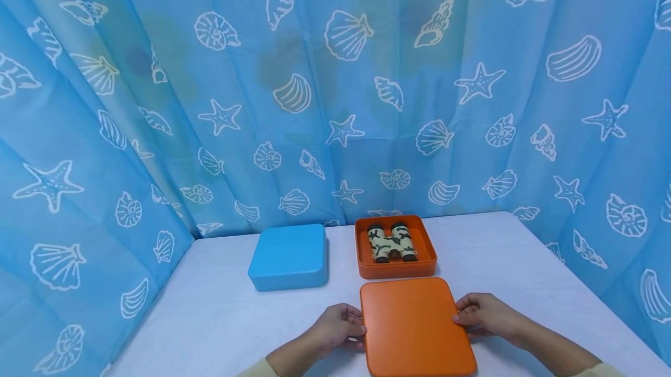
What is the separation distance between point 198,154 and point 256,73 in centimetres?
29.9

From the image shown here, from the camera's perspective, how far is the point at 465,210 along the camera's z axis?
803mm

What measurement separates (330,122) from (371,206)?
1.035ft

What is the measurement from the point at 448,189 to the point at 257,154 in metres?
0.55

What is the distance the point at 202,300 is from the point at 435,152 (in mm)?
718

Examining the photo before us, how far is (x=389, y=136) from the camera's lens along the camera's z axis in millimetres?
653

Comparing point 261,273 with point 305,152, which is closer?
point 261,273

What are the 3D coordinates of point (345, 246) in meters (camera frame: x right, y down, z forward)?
(0.044, 0.179, 0.741)

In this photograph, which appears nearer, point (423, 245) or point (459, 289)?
point (459, 289)

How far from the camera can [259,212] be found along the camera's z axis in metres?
0.81

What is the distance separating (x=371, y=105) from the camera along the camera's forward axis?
2.030 feet

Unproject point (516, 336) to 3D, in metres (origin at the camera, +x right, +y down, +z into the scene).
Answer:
(0.294, 0.257, 0.409)

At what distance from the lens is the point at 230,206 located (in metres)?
0.81

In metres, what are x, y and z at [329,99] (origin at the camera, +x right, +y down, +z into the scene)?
(0.000, -0.230, 0.604)

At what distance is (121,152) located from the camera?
577 mm

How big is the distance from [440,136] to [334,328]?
1.771ft

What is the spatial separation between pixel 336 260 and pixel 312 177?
26.1 centimetres

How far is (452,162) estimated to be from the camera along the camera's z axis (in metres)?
0.70

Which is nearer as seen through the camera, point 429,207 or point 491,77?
point 491,77

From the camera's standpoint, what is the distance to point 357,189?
29.91 inches

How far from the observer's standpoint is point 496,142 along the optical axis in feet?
2.17

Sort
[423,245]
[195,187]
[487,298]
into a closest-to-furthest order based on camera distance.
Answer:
1. [487,298]
2. [423,245]
3. [195,187]

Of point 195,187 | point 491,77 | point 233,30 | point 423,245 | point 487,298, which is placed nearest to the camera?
point 487,298
